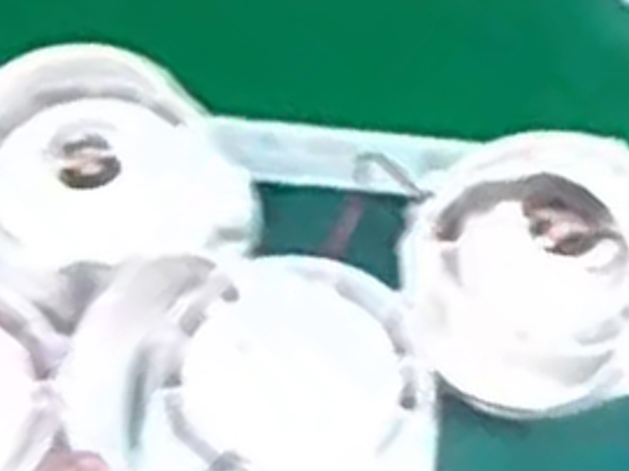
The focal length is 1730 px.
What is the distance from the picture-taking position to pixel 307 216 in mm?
913

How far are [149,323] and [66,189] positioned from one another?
84mm

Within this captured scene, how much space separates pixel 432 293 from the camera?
2.750ft

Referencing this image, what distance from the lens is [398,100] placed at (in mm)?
1252

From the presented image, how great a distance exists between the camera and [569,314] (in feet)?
2.690

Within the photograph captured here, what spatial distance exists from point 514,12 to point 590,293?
1.447 feet

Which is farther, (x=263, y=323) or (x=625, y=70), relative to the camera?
(x=625, y=70)

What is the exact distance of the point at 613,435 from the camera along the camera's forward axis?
933 millimetres

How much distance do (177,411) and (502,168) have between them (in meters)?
0.205

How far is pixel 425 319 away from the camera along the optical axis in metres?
0.833

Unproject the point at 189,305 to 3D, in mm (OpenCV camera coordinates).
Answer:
(-60, 34, 836)

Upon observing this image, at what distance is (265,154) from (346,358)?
5.99 inches

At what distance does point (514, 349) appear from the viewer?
2.696ft

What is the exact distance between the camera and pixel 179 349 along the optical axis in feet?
2.690

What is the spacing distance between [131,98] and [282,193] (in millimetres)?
91

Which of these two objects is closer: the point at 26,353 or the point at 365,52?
the point at 26,353

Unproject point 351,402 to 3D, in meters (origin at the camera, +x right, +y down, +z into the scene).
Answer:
(0.017, 0.077, 0.799)

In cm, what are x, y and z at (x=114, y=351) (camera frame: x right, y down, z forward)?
(-9.5, 5.5, 83.1)

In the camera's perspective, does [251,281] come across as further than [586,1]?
No

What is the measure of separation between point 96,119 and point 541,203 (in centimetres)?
22.7

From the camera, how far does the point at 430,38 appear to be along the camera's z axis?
1237 millimetres
